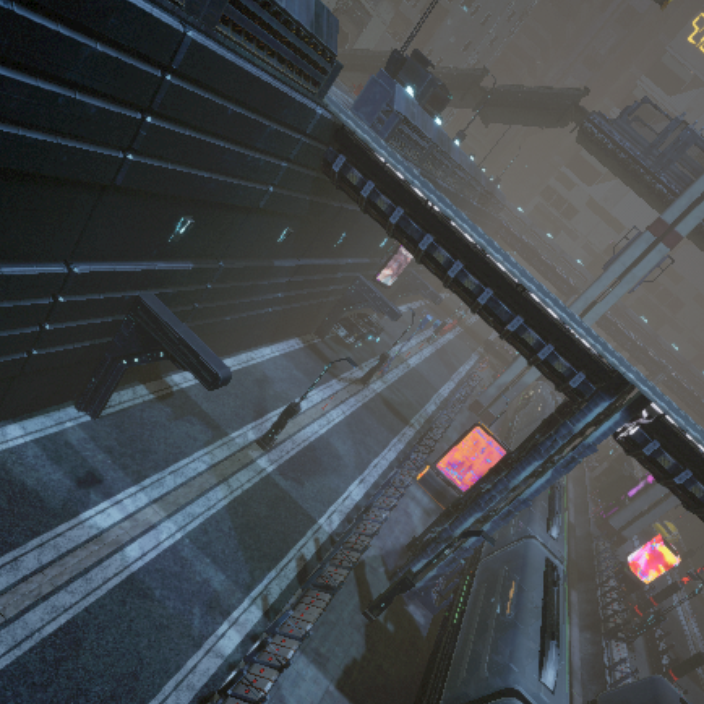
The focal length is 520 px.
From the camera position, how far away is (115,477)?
16543 millimetres

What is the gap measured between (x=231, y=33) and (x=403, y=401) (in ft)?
83.8

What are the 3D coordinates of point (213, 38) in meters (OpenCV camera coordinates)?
(-2.96, -6.75, 12.09)

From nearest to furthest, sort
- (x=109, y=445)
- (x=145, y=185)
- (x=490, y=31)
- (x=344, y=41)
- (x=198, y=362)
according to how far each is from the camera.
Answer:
(x=145, y=185) → (x=198, y=362) → (x=109, y=445) → (x=344, y=41) → (x=490, y=31)

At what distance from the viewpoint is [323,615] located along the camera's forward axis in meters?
17.1

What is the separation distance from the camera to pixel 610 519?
3888 centimetres

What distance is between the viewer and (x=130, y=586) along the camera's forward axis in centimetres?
1406

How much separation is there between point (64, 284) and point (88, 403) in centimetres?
561

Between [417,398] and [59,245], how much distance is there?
27493 mm

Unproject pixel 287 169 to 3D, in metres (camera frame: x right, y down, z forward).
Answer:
(-2.00, -5.79, 17.41)

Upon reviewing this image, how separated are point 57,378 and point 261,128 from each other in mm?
9566

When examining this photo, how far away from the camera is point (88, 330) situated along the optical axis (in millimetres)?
15351

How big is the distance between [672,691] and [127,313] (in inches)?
927

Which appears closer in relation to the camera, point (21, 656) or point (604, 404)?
point (21, 656)

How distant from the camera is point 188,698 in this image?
41.5 feet

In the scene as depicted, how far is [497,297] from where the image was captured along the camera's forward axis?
55.9ft

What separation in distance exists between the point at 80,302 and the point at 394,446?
1909cm

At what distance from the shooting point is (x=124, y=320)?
16283 mm

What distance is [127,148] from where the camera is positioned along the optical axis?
39.8 ft

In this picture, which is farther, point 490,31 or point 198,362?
point 490,31

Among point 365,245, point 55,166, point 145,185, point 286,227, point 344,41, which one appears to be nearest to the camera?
point 55,166

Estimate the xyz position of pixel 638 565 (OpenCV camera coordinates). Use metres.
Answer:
(21.87, 16.32, 37.10)

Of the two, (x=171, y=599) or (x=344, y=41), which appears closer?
(x=171, y=599)
